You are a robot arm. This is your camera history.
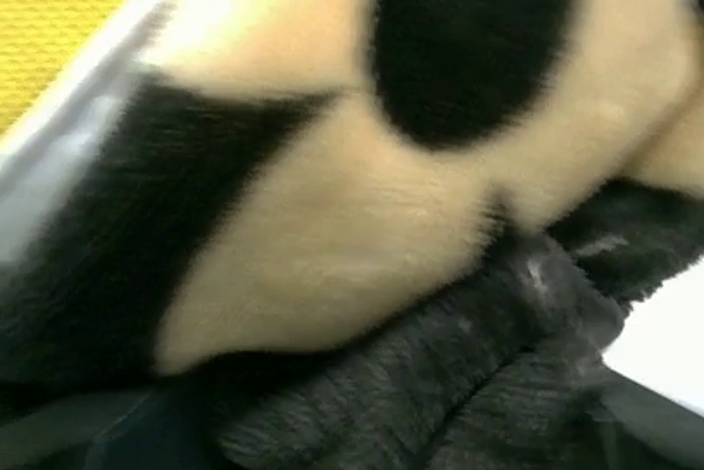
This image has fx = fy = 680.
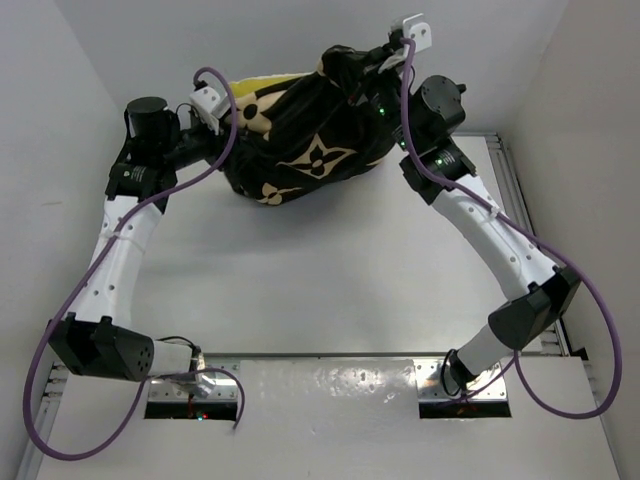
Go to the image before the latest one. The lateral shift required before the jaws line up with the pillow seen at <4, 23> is five centimetres left.
